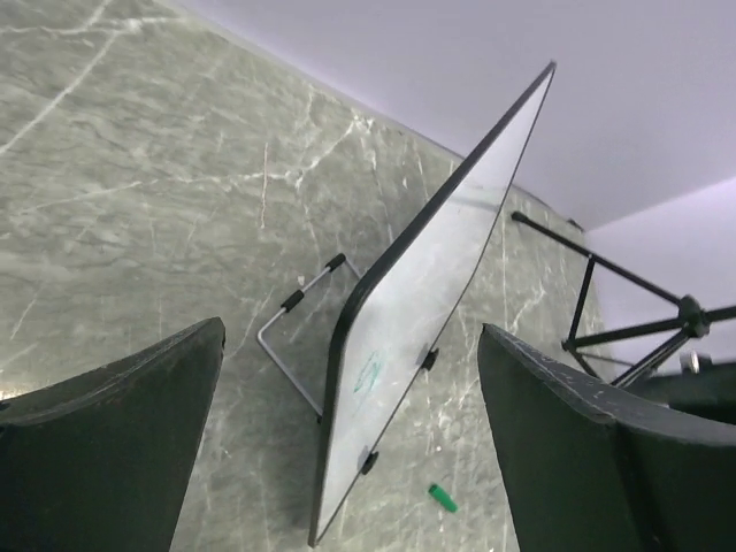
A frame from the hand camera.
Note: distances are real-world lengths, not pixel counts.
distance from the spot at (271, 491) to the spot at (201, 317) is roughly 161 millimetres
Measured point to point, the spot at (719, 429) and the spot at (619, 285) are 1071 millimetres apart.
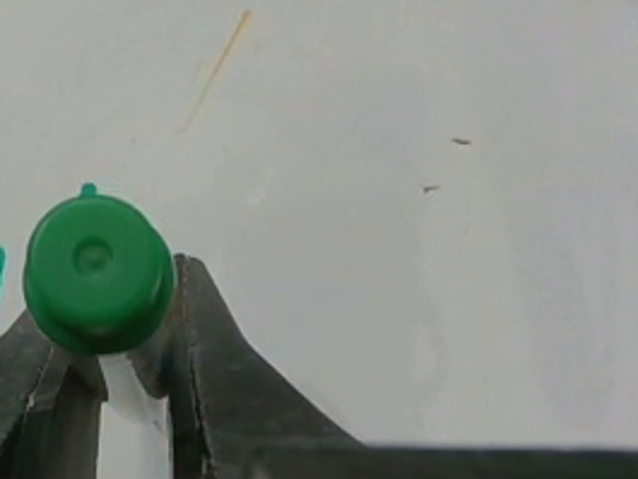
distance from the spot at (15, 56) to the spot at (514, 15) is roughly 94 millimetres
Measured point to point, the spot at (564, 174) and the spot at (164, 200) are 73 millimetres apart.
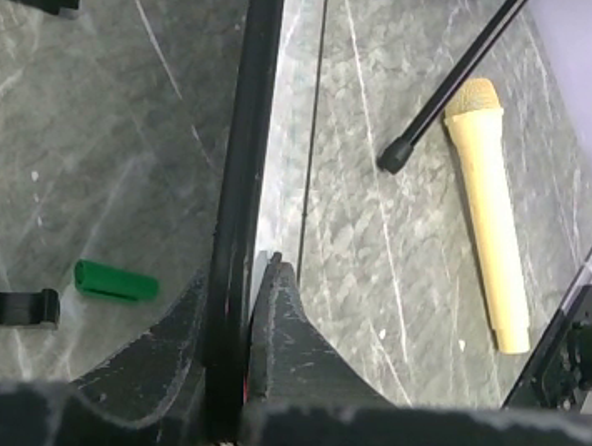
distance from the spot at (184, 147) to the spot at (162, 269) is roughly 70 millimetres
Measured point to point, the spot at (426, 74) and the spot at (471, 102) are 49 millimetres apart.
